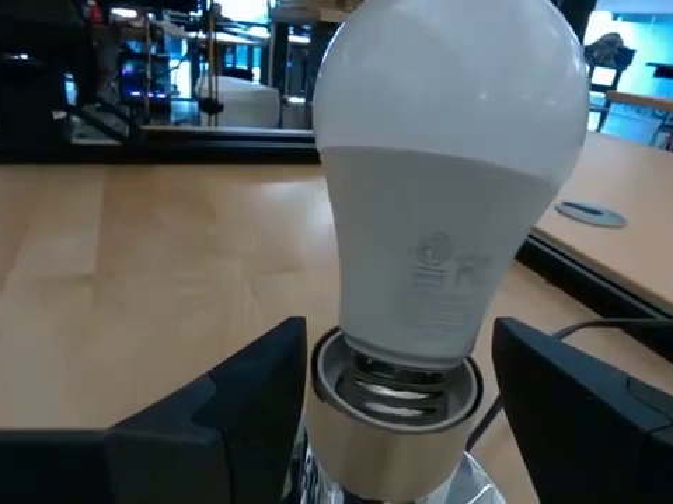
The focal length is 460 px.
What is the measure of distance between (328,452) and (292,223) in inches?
11.14

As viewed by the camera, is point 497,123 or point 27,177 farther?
point 27,177

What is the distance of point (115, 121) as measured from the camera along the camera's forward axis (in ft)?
1.618

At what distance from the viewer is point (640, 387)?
2.67 inches

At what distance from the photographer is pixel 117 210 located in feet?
1.182

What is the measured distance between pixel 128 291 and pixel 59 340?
4.9 cm

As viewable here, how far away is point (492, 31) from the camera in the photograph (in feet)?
0.239

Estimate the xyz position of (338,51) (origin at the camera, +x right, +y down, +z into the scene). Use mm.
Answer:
(0, -37, 83)

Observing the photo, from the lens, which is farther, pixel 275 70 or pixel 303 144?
pixel 275 70

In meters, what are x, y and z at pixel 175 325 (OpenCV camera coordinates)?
(-0.083, 0.038, 0.238)

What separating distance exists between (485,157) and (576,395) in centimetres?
4.1

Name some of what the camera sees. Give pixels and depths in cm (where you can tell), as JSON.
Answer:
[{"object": "thin black cord", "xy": [604, 322]}, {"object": "socket", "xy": [386, 419], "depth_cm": 9.4}, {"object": "lightbulb", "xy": [445, 198], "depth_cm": 7.7}]

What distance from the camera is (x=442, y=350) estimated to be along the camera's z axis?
0.091m

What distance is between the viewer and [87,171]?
0.437 metres

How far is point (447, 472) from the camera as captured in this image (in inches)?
4.01

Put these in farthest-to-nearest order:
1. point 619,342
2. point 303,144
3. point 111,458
1. point 303,144
2. point 619,342
3. point 111,458

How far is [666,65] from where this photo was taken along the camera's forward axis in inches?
84.95

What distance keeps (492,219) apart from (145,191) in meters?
0.380
